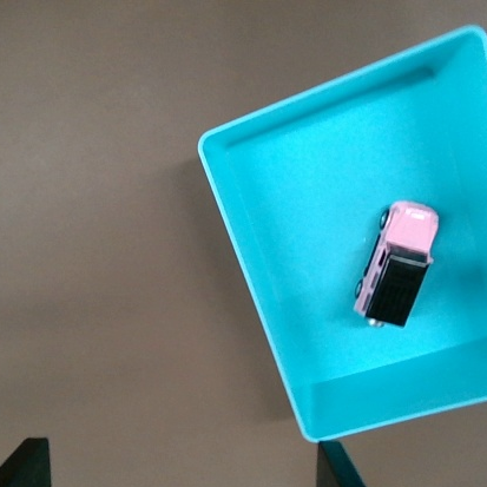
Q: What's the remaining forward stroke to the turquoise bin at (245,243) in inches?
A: 12.2
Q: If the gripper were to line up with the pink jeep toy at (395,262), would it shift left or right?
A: right
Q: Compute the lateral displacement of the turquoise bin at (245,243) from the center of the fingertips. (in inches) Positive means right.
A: 1.6
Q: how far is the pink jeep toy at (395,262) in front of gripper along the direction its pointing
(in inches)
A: 11.4
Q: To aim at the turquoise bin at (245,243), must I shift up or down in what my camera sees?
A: up
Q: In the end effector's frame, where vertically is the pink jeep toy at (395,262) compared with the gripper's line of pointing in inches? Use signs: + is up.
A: 1.9
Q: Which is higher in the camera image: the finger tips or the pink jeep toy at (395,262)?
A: the pink jeep toy at (395,262)
